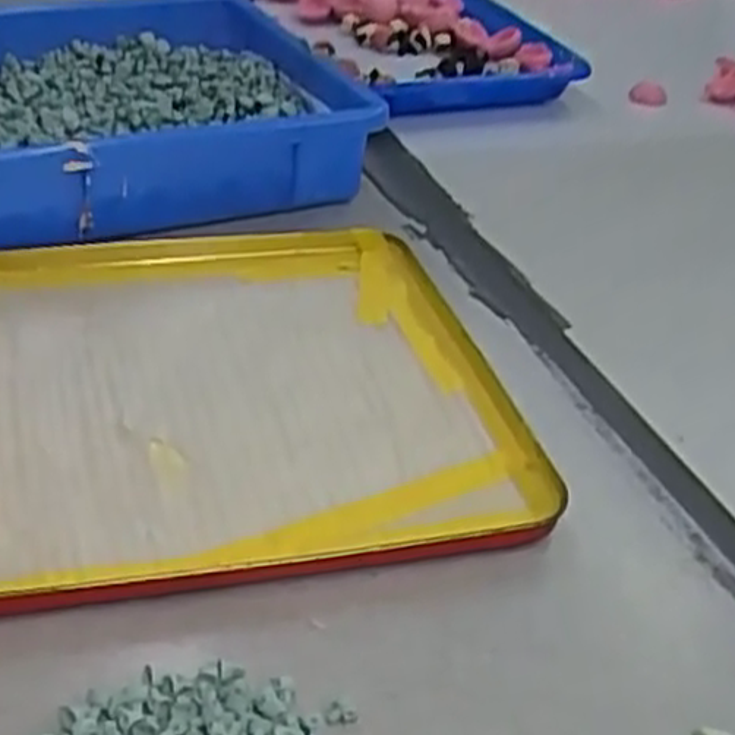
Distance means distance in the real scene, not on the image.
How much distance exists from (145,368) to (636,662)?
24.3 cm

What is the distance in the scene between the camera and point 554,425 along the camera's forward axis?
45.7cm

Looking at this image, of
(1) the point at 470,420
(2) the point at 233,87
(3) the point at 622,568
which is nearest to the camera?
(3) the point at 622,568

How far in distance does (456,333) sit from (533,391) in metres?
0.05

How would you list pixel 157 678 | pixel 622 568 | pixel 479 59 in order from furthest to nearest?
pixel 479 59 → pixel 622 568 → pixel 157 678

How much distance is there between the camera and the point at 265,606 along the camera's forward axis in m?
0.35

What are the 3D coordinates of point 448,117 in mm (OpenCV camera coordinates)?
(60, -186, 765)

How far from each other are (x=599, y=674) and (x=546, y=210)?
0.33 m

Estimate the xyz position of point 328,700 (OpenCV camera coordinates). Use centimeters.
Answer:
(-1.2, 10.6, 31.9)

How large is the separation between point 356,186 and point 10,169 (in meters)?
0.21

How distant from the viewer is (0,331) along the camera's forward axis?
1.596 ft

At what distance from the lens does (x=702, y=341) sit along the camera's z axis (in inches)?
19.46

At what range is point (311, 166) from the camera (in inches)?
22.89

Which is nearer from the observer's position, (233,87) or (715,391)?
(715,391)

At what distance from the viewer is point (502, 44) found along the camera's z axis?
32.47 inches

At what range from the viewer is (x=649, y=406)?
0.47m

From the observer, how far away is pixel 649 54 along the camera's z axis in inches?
48.70

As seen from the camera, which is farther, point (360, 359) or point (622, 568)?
point (360, 359)

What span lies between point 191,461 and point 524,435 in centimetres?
14.0

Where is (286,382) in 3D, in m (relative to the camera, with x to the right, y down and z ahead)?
(-0.037, 0.007, 0.456)

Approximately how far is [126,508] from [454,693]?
14.9 centimetres

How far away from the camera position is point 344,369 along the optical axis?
0.46 meters

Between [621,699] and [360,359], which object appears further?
[360,359]
